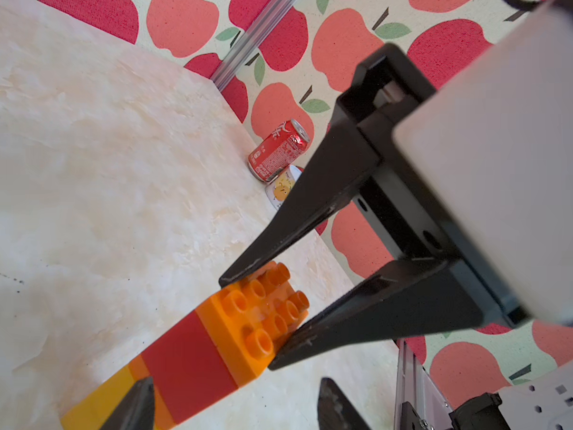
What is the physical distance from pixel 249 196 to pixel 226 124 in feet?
0.69

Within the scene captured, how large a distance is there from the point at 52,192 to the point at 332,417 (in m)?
0.27

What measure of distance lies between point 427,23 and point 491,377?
68.0 centimetres

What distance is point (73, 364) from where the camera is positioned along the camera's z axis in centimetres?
18.4

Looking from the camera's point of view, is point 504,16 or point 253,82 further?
point 253,82

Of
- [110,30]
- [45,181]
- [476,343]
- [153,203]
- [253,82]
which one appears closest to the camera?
[45,181]

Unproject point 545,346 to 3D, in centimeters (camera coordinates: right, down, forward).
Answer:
(47.7, 23.2, 69.1)

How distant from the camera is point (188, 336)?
0.393 feet

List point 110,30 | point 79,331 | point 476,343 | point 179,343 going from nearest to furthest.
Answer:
point 179,343, point 79,331, point 110,30, point 476,343

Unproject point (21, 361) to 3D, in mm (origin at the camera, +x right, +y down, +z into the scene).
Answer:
(-152, 79, 162)

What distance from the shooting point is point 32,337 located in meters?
0.17

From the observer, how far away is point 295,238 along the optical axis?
5.21 inches

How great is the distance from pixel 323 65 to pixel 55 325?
0.73m

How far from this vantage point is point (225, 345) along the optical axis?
11.4cm

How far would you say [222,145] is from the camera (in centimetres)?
58.8

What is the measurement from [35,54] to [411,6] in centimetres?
69.2

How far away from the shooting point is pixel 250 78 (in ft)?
2.71

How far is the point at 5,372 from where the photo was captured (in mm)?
154

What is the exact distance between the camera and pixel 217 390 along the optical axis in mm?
117

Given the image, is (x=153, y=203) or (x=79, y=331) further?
(x=153, y=203)

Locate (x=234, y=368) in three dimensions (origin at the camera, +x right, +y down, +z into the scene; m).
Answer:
(-0.019, 0.052, 0.113)

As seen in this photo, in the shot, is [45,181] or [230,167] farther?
[230,167]

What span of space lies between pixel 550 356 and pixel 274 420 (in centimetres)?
63.5
